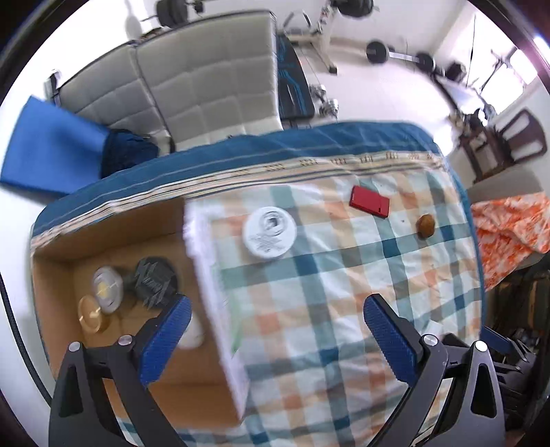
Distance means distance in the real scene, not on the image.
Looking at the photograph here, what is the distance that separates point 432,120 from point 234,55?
1.84 metres

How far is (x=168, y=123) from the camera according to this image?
22.49 inches

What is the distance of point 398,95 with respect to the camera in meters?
1.32

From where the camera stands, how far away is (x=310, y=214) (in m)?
0.31

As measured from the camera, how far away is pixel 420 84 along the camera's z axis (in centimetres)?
140.8

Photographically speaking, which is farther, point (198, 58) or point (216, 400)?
point (198, 58)

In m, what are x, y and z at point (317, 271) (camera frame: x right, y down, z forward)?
(0.059, 0.055, 0.293)

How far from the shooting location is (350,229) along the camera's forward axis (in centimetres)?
30.5

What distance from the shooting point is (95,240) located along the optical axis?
22.1cm

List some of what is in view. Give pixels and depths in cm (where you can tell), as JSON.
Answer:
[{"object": "white round container", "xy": [270, 232], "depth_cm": 27.0}, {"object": "red flat box", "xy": [369, 202], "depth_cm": 31.0}, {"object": "gold disc", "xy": [91, 314]}, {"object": "grey round lid", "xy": [108, 287], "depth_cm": 21.9}, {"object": "cardboard box", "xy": [55, 309]}, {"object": "checked cloth", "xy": [326, 292], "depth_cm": 28.8}]

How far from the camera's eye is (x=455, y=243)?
30.1cm

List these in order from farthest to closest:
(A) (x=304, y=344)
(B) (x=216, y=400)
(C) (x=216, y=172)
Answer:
1. (C) (x=216, y=172)
2. (A) (x=304, y=344)
3. (B) (x=216, y=400)

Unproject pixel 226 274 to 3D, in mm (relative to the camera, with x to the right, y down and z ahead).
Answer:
(-69, 58, 286)

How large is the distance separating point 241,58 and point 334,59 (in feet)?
5.14

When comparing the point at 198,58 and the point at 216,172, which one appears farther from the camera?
the point at 198,58

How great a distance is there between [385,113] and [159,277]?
1.70 metres

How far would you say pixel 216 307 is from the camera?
19.2 centimetres

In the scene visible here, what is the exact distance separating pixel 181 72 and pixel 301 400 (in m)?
0.80
